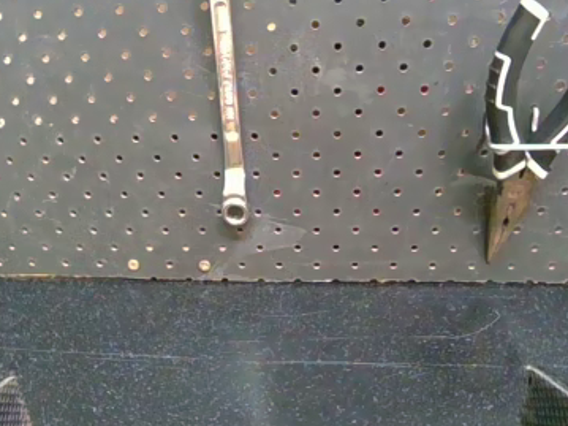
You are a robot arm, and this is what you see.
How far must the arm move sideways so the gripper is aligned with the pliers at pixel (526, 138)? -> Right: 147 millimetres
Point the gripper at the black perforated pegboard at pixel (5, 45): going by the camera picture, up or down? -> Up
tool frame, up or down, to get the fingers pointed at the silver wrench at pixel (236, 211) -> Down
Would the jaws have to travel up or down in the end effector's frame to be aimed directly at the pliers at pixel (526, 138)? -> Down
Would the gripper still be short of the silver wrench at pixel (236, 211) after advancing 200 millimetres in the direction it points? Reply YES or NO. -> YES
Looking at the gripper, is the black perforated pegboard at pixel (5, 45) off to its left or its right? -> Left
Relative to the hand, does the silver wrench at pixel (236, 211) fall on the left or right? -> Left
